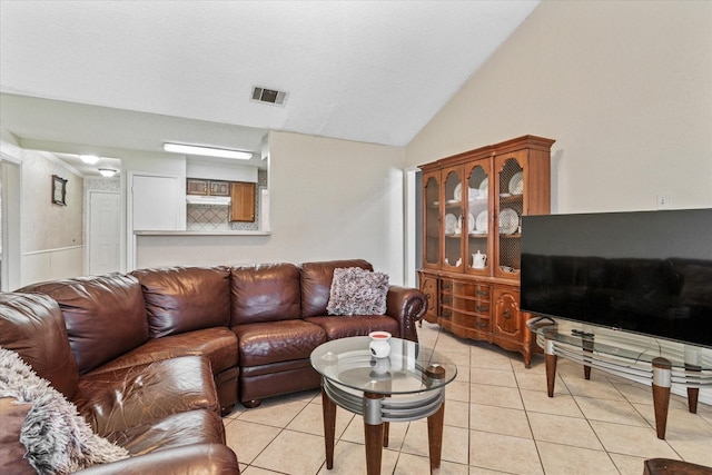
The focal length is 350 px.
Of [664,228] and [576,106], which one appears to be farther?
[576,106]

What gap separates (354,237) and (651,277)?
3.28 meters

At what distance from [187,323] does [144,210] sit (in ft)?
11.1

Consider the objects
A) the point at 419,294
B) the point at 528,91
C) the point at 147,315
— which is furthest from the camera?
the point at 528,91

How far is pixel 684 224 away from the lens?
1.97 metres

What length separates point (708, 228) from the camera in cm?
189

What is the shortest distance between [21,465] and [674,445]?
8.97ft

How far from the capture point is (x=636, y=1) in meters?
2.63

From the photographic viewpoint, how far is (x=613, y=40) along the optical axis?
2.78 meters

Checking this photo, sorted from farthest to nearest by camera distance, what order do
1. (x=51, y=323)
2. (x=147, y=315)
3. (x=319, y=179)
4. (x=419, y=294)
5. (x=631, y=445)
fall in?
1. (x=319, y=179)
2. (x=419, y=294)
3. (x=147, y=315)
4. (x=631, y=445)
5. (x=51, y=323)

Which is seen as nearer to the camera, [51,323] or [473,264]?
[51,323]

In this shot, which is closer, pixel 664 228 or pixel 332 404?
pixel 332 404

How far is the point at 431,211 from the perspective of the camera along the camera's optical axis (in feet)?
13.6

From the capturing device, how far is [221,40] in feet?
9.93

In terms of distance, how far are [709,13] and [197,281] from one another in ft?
13.1

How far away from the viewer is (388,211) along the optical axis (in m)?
5.04

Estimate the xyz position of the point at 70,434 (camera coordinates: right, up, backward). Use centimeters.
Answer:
(-71, -49, -86)

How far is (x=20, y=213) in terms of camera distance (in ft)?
14.0

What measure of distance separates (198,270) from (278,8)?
2.25 m

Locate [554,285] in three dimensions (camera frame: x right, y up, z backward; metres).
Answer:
(1.47, -0.35, -2.56)

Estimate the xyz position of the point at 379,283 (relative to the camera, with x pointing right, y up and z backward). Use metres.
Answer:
(0.21, -0.39, -2.96)

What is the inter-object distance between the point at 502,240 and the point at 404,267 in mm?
2024

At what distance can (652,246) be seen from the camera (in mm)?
2088
